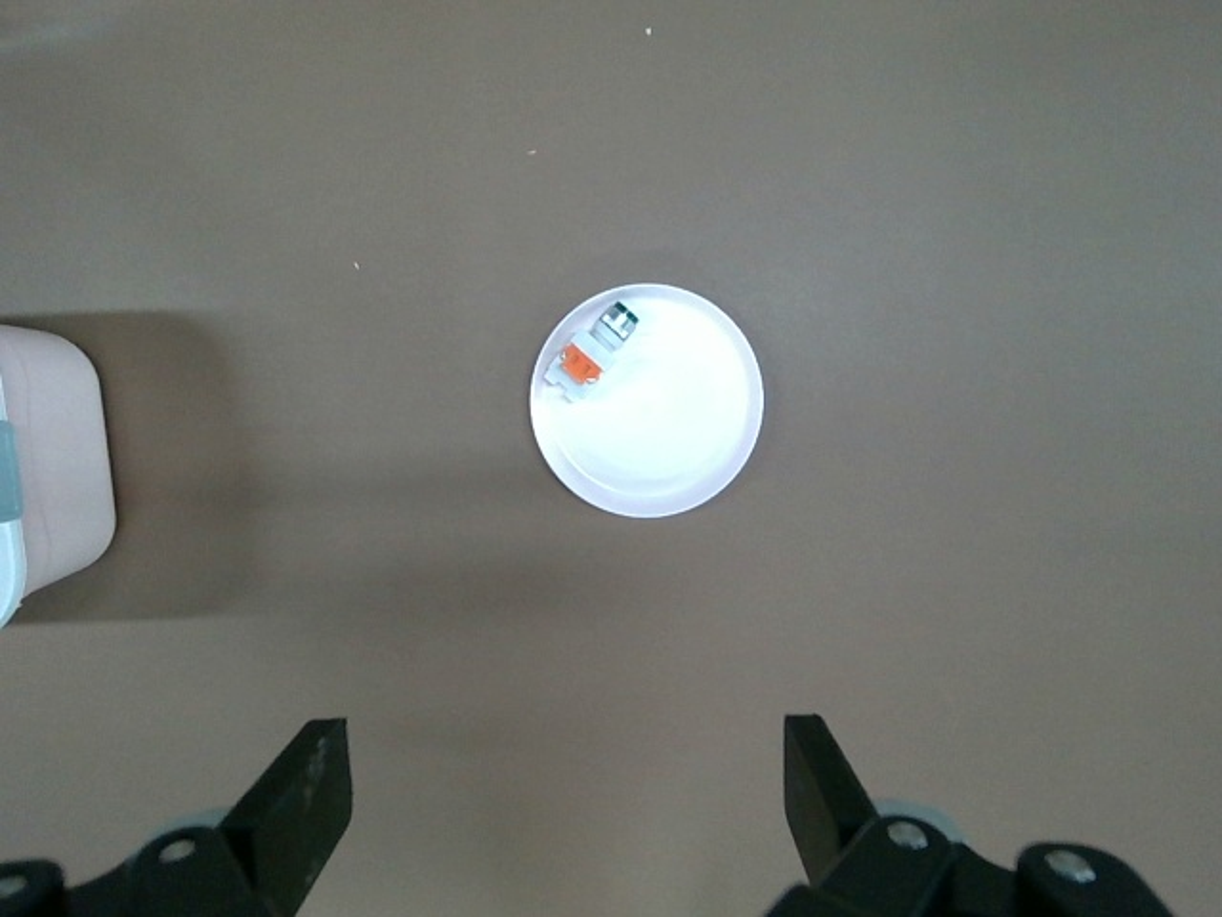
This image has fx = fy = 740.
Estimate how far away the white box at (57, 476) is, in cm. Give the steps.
True span ~ 18.5 cm
Edge pixels: (57, 337), (57, 579)
Span in the image = 579 - 337 = 242 px
Depth = focal length * true span / span in the image = 740 * 18.5 / 242 = 56.6 cm
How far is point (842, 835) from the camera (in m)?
0.114
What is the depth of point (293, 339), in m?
0.603
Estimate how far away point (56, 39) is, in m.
0.579
